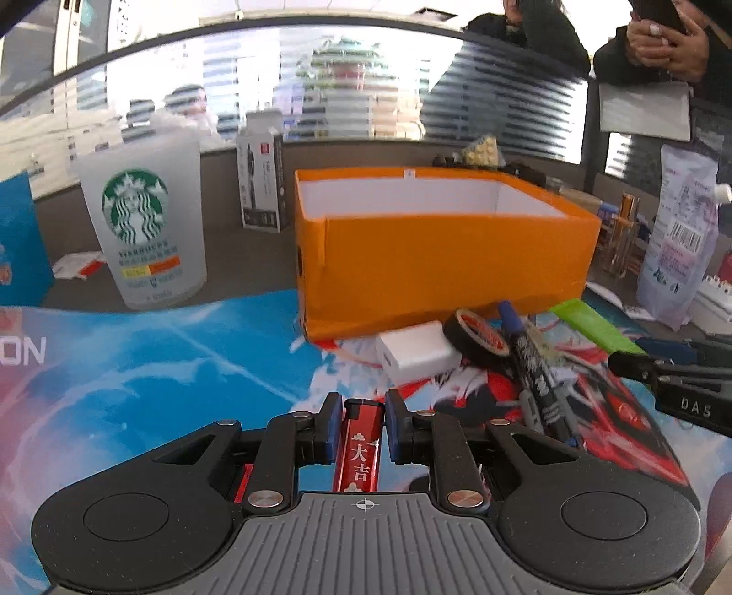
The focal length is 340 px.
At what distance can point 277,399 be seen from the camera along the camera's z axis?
8.92 inches

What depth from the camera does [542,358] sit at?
9.61 inches

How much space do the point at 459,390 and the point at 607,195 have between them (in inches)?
26.85

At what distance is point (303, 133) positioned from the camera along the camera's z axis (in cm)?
49.2

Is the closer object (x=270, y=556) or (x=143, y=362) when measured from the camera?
(x=270, y=556)

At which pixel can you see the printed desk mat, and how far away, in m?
(160,366), 0.244 m

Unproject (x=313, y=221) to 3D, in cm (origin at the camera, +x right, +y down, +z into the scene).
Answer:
(-3.7, -6.4, 22.4)

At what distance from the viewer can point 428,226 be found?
0.241 meters

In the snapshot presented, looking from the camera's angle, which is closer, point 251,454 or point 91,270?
point 251,454

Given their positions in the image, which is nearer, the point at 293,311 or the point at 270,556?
the point at 270,556

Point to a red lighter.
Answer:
(361, 451)

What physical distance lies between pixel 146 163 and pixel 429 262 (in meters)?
0.263

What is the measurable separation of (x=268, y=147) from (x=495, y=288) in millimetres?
358

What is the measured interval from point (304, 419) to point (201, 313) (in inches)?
10.23

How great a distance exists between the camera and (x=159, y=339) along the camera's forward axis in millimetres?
273

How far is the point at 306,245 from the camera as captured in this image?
233mm

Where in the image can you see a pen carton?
(263, 183)

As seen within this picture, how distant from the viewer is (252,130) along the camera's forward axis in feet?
1.418

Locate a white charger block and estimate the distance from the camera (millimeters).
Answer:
(418,354), 236 millimeters

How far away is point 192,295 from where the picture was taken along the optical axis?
34.4cm

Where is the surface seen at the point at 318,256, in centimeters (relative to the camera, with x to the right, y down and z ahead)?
(-3.5, -4.2, 23.7)
